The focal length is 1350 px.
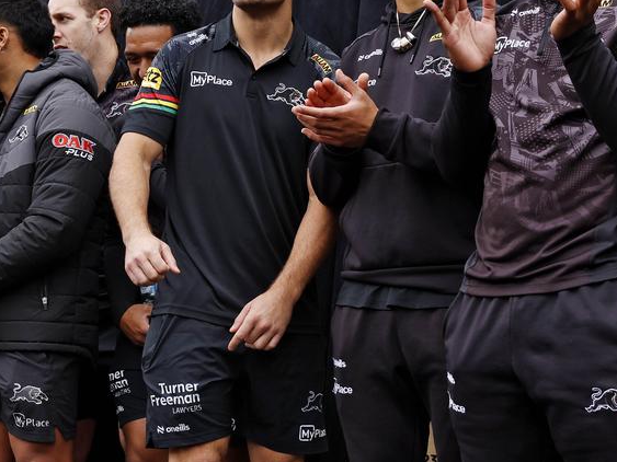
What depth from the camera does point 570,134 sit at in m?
2.50

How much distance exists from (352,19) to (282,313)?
4.49ft

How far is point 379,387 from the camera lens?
9.21 feet

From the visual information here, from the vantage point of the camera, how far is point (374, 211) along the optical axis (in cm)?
288

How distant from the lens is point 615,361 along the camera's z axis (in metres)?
2.36

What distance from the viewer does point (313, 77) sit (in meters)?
3.31

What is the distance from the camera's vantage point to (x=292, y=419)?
3.17 m

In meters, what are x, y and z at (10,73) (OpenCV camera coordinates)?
(-0.84, -0.44, 3.73)

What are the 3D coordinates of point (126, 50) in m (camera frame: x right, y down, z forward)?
(-0.56, -0.56, 4.11)

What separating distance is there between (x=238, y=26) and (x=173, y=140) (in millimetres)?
326

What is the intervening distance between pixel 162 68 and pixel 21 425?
960 millimetres

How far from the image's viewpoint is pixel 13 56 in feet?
12.3

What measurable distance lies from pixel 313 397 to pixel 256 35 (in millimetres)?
896

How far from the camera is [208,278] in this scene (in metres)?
3.18

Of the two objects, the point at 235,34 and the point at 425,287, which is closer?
the point at 425,287

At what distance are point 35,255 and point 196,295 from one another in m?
0.45

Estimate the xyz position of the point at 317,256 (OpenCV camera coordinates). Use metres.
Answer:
(0.02, 0.06, 3.12)

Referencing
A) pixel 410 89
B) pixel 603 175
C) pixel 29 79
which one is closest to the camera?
pixel 603 175

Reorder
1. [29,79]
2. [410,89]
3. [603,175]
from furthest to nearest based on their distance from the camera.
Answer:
[29,79] → [410,89] → [603,175]

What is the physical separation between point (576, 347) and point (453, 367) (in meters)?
0.26

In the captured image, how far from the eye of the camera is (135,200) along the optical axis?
3.24 meters

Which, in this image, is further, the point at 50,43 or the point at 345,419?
the point at 50,43

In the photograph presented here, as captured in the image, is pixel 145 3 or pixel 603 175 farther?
pixel 145 3
